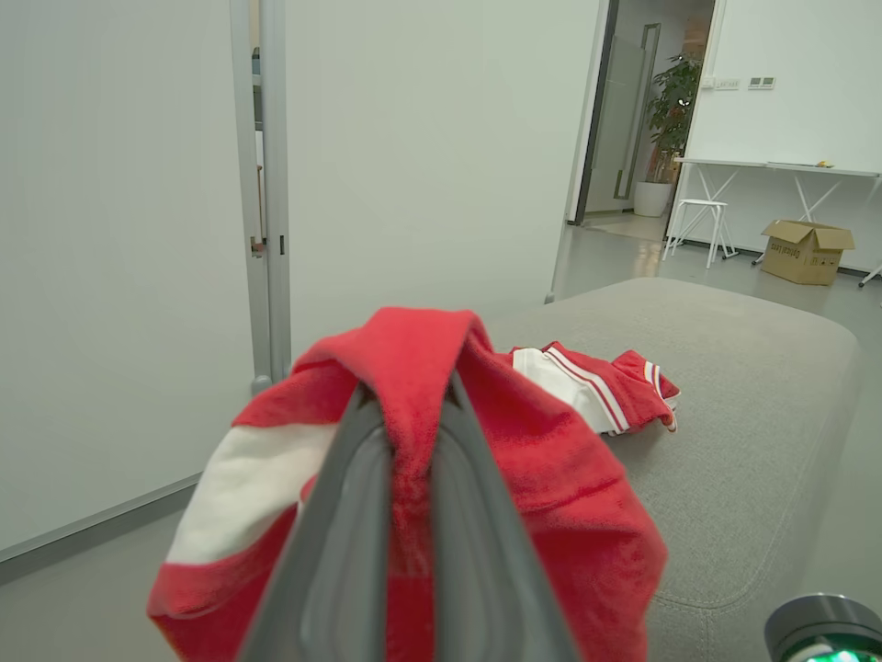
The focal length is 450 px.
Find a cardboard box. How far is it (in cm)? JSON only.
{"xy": [805, 245], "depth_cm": 254.3}
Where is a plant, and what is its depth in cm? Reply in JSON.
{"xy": [671, 107], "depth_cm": 429.0}
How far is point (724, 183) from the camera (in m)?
3.177
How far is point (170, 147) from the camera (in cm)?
65.3
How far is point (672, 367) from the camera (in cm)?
67.3
